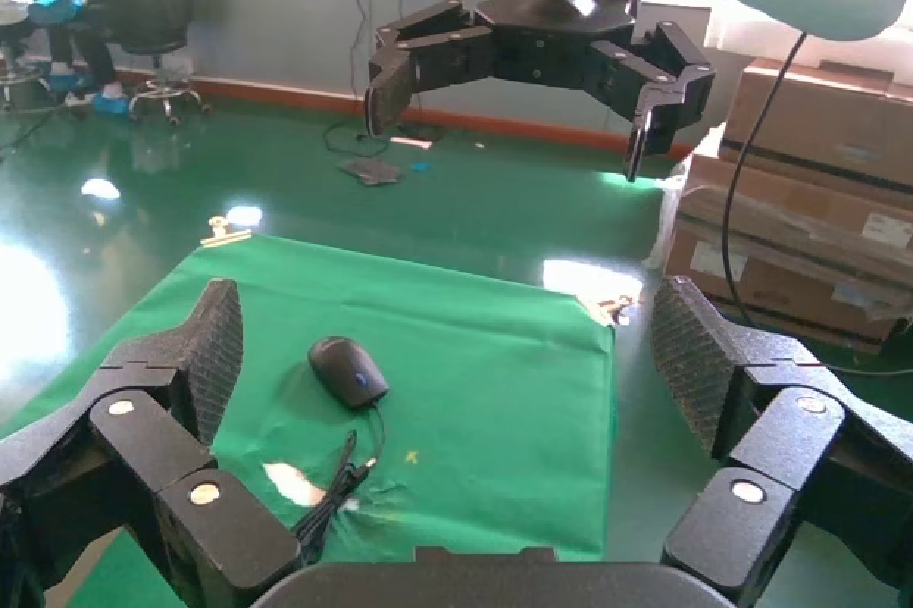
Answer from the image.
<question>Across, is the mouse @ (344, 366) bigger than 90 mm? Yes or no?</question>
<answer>No.</answer>
